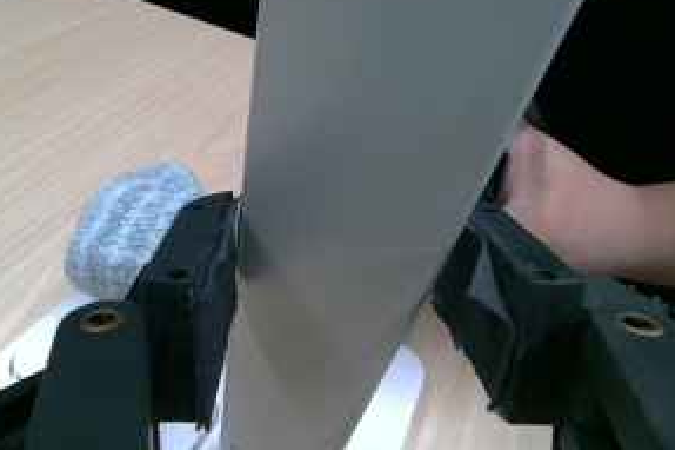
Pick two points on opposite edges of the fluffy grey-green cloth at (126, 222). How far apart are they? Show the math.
Physical span ≈ 7.4 cm
Endpoints: (76, 287), (172, 164)
Apparent span = √((172 − 76)² + (287 − 164)²) = 156 px
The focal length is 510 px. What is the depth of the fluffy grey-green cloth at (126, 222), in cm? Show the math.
Distance from the camera = focal length × physical span / apparent span = 510 × 7.4 / 156 = 24.2 cm
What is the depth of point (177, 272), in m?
0.076
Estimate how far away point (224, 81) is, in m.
0.463
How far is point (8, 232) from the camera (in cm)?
29.3
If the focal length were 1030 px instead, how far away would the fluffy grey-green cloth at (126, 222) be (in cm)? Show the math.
Distance from the camera = focal length × physical span / apparent span = 1030 × 7.4 / 156 = 48.9 cm
